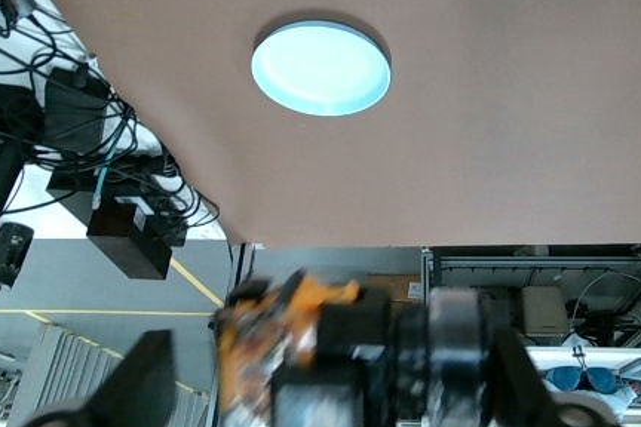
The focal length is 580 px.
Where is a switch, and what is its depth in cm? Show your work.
Pixel: (279, 323)
Edges: (218, 395), (312, 276)
Apparent size = sqrt((312 - 218)**2 + (395 - 276)**2) = 152 px
Actual size ~ 4.2 cm
Distance from the camera = focal length * actual size / apparent size = 580 * 4.2 / 152 = 16.0 cm
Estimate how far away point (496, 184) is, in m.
1.027
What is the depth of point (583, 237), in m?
1.191
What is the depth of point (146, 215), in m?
1.124
